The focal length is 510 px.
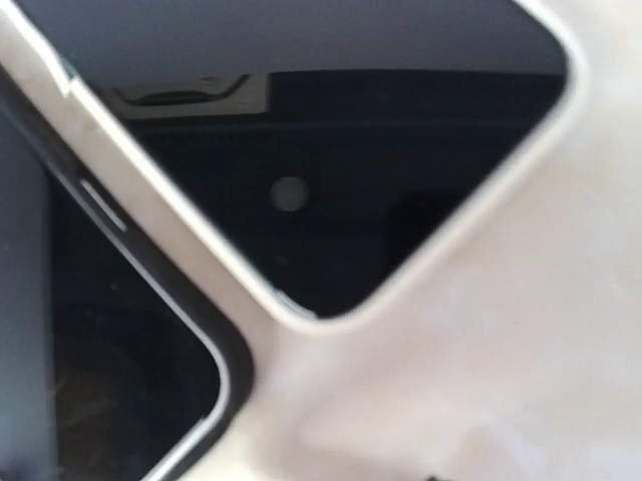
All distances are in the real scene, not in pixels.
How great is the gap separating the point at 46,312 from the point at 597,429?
0.12 m

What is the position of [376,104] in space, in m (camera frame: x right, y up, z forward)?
(0.011, 0.024, 0.089)

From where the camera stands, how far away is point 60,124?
0.12m

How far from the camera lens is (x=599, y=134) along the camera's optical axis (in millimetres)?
92

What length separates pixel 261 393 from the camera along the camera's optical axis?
0.349 feet

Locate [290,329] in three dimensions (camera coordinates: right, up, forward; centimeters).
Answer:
(-0.5, -1.8, 10.5)

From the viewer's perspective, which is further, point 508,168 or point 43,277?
point 43,277

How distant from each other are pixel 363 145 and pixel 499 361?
0.05 meters

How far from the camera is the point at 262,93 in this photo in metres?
0.09

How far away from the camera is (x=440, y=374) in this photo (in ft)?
0.32

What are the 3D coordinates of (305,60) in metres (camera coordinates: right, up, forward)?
(-0.002, 0.034, 0.092)

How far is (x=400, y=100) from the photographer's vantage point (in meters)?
0.09

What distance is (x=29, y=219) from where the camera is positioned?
0.11 metres

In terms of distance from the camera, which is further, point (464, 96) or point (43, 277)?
point (43, 277)

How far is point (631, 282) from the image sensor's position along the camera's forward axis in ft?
0.30

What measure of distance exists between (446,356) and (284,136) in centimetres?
5.3

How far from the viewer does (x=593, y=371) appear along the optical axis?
91mm

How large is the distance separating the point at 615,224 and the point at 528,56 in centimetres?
3.7
